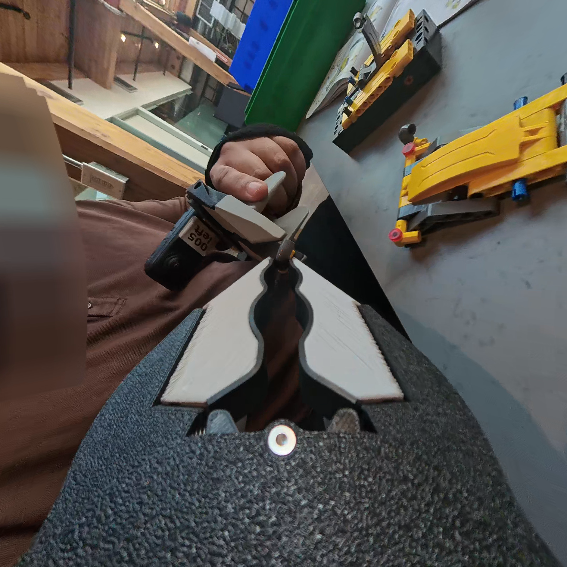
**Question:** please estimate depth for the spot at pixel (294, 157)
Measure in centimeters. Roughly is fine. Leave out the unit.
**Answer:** 22

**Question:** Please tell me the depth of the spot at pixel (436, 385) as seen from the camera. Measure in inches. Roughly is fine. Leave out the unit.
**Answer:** 3

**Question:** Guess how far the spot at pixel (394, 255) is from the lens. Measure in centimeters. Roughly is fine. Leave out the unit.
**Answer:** 17

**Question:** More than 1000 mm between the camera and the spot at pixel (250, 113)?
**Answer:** No.

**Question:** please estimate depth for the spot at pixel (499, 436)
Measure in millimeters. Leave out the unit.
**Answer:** 93

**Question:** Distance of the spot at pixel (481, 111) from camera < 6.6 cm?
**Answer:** No.

